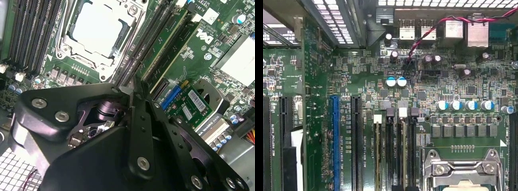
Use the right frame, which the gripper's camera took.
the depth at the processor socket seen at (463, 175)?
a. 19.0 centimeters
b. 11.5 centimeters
a
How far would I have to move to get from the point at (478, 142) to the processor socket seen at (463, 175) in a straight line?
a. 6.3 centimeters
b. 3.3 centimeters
b
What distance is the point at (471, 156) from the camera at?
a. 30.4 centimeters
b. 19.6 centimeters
b
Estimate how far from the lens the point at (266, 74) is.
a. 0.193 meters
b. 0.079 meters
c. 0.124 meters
a
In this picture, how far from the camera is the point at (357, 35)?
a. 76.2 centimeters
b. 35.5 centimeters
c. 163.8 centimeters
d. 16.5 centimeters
d
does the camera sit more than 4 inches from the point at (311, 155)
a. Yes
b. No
a
